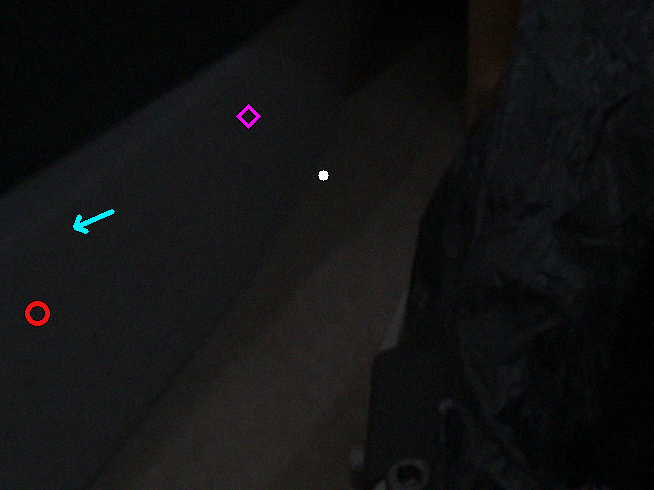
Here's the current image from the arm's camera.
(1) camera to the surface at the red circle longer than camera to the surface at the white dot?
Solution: No
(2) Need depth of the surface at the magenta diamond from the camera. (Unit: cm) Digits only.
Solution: 62.7
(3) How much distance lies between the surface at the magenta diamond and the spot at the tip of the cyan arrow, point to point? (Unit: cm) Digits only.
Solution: 21.4
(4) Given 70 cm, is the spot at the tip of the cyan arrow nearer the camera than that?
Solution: Yes
